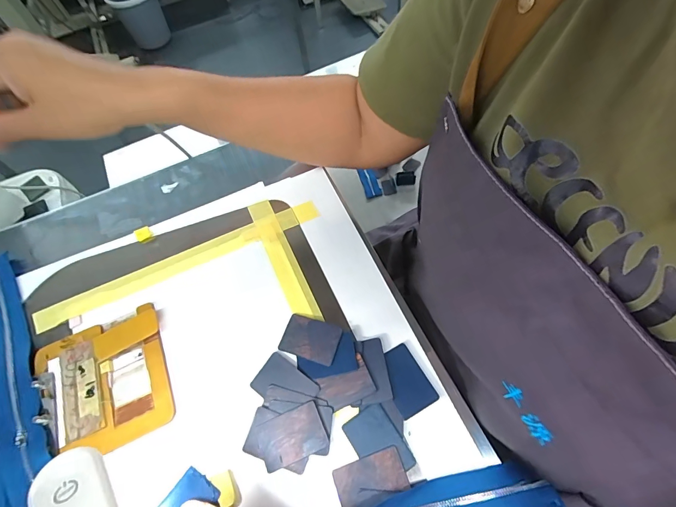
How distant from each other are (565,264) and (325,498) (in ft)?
0.744

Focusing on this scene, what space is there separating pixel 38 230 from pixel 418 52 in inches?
17.53

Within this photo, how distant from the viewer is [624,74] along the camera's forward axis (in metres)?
0.157

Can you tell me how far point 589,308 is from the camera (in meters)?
0.179

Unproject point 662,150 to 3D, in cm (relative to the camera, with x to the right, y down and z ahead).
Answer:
(12.9, -4.1, 14.2)

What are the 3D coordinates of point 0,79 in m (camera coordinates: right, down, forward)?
(-0.242, -0.124, 0.255)

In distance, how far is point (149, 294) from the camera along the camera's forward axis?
1.155 feet

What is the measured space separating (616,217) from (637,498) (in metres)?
0.138

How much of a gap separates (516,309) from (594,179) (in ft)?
0.271

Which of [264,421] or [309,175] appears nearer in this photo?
[264,421]

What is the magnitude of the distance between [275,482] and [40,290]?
311 mm

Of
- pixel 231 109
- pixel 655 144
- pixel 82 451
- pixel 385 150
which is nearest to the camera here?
pixel 655 144

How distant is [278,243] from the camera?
366 millimetres

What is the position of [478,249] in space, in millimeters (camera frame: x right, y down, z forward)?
(90, -3, 229)

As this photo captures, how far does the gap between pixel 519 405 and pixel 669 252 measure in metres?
0.123

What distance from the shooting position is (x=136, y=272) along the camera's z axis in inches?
14.43

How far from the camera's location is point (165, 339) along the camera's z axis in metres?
0.328

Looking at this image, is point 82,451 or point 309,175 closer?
point 82,451

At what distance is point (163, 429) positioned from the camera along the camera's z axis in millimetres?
292

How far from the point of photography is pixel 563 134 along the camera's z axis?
185 millimetres

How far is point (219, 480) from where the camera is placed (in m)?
0.271

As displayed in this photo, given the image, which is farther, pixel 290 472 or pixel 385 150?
pixel 385 150

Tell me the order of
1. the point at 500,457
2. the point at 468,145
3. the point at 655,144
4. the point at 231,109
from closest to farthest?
the point at 655,144
the point at 468,145
the point at 500,457
the point at 231,109
